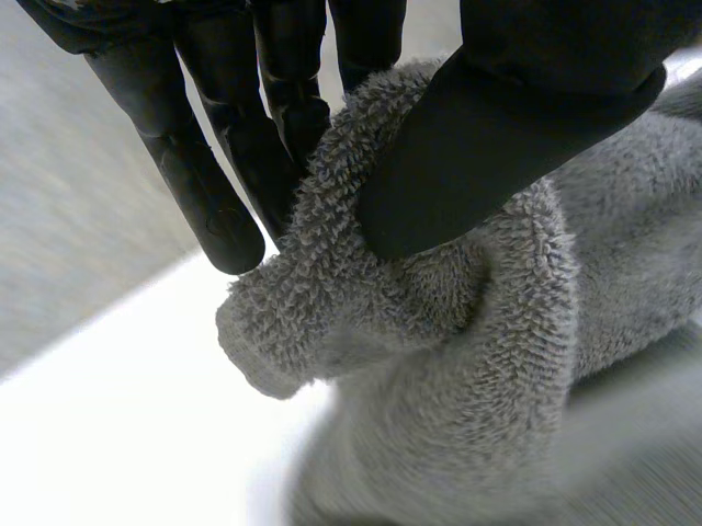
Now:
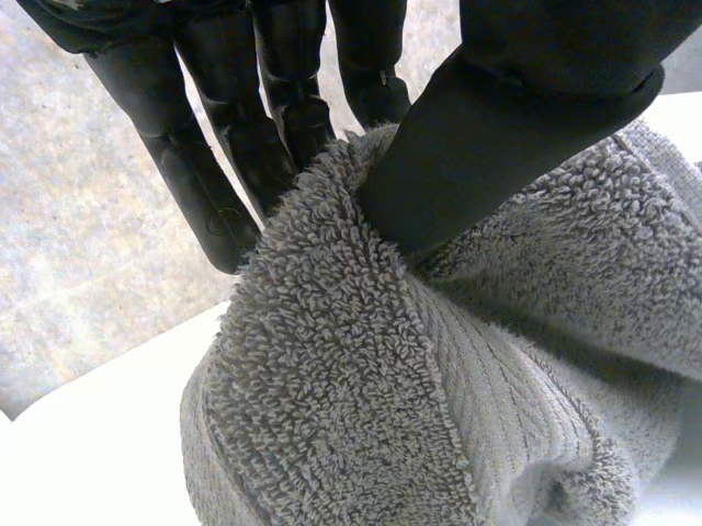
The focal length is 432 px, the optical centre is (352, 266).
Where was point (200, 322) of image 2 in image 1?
[11, 382]
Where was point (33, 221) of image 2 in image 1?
out of view
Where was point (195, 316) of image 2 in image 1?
[6, 375]
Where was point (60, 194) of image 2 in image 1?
out of view
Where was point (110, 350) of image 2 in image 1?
out of view
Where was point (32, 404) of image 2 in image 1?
out of view
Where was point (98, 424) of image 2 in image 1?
out of view
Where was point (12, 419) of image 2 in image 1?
out of view
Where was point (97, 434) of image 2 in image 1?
out of view
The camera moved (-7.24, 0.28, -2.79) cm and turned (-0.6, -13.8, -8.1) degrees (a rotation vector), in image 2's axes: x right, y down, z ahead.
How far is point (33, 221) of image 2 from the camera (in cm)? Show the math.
In image 1: out of view, so can't triangulate
Depth ≈ 56.6 cm
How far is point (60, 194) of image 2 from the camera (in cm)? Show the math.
In image 1: out of view, so can't triangulate
Depth ≈ 57.0 cm
